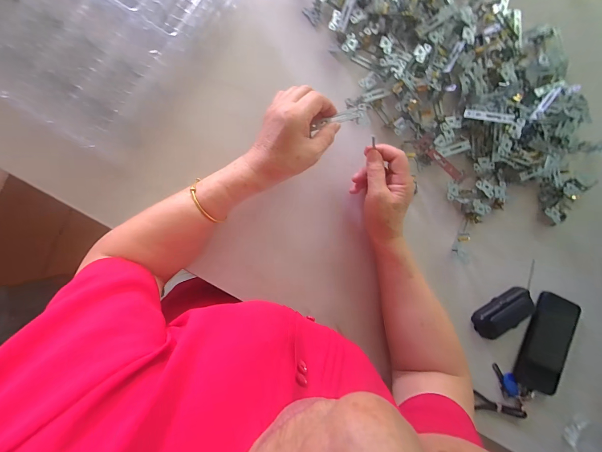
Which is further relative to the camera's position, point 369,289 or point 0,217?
point 0,217

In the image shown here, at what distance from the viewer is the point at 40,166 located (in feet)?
1.229

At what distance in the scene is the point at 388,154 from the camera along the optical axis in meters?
0.379

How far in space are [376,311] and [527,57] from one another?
534 millimetres

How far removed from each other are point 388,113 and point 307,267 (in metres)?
0.293

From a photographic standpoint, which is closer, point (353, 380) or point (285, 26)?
point (353, 380)

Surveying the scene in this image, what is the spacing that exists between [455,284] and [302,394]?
0.341 metres

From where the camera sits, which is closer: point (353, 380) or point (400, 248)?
point (353, 380)

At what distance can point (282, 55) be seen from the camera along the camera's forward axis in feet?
1.464

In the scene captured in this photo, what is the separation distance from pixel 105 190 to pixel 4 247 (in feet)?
1.785

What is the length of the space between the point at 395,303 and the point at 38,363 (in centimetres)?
38.9

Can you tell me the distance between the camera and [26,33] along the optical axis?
335 mm

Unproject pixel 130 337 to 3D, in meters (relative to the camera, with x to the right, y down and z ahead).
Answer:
(-0.142, 0.093, 0.226)

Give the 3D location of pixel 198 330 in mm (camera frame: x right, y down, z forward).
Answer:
(-94, 96, 249)

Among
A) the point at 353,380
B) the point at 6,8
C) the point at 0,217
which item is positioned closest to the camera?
the point at 353,380

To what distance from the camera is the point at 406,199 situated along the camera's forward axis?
1.243 feet

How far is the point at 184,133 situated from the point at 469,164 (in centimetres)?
47.2

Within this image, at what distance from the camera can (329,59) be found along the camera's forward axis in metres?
0.453

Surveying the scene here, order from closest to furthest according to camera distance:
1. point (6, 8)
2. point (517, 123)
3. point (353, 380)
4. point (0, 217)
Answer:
point (353, 380) → point (6, 8) → point (517, 123) → point (0, 217)

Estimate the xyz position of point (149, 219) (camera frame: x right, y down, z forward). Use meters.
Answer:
(-0.182, -0.008, 0.325)

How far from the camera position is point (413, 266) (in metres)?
0.395

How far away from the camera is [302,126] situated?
317 mm

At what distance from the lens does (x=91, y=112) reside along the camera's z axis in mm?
344
